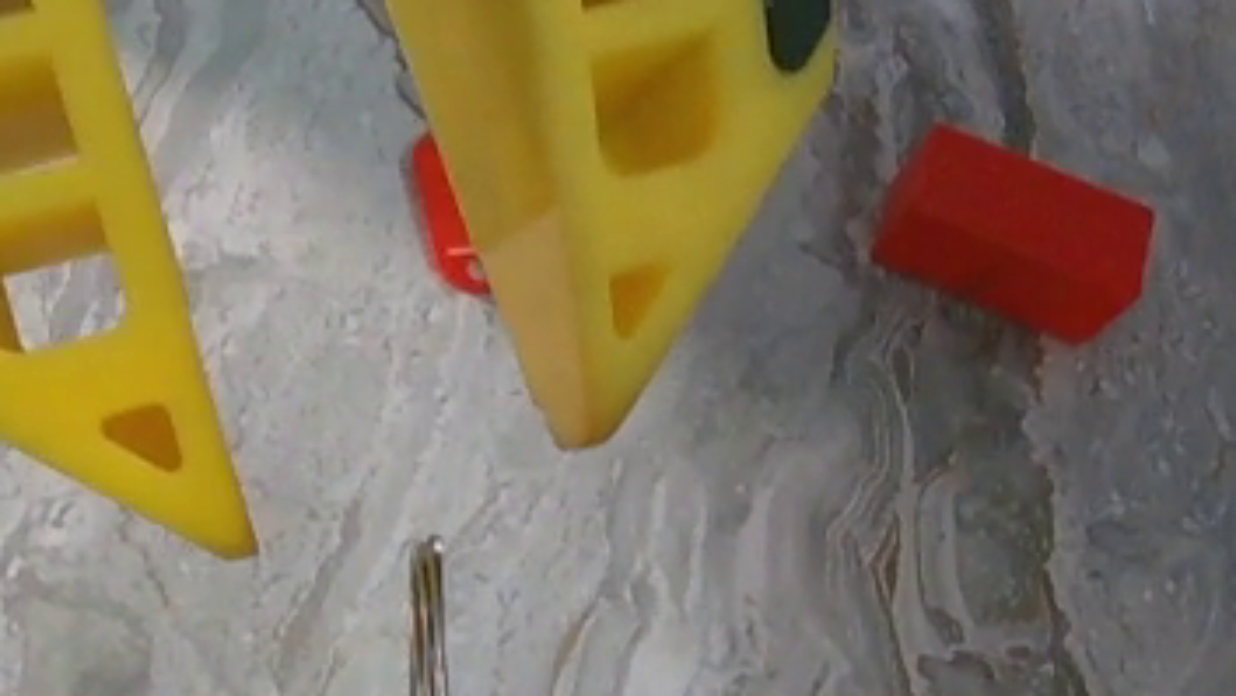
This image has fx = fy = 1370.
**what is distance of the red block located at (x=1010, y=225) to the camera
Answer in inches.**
Around 13.4 in.

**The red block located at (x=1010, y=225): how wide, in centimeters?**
Around 3.9 cm.

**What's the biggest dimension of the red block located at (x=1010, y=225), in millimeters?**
Around 64 mm.

